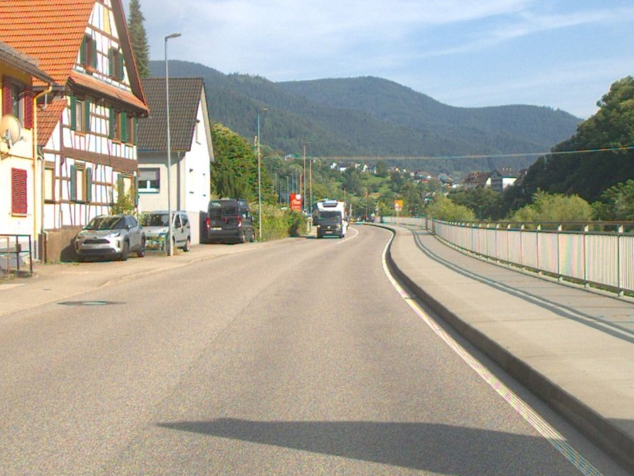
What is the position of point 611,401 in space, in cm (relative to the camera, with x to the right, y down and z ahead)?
(224, 118, 814)

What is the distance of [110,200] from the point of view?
43383 mm

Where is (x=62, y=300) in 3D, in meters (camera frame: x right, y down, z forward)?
(-4.87, 1.14, 20.58)

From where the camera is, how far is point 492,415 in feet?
28.6

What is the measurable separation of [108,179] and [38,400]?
3454 centimetres

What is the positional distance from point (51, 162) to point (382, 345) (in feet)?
84.9

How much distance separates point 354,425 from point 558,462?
179cm

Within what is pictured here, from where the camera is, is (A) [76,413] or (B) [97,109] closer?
(A) [76,413]

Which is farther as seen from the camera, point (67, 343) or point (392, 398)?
point (67, 343)

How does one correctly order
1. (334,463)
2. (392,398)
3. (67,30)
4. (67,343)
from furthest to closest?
(67,30)
(67,343)
(392,398)
(334,463)

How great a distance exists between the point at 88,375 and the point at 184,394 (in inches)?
61.9

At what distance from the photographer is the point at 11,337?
1433cm

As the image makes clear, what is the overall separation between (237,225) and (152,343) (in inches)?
1908

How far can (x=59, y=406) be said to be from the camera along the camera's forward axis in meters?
9.12

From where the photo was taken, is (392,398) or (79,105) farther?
(79,105)

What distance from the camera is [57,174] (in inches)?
1488

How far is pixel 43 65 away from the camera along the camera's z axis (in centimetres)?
3870

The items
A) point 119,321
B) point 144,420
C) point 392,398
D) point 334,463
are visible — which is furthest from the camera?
point 119,321

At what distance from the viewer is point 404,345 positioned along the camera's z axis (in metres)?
13.5

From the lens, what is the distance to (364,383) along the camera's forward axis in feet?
34.3

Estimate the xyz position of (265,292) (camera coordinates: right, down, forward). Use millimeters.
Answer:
(-1123, 1135, 23487)

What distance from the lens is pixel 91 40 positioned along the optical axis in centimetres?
4128

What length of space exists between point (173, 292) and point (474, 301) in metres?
7.81
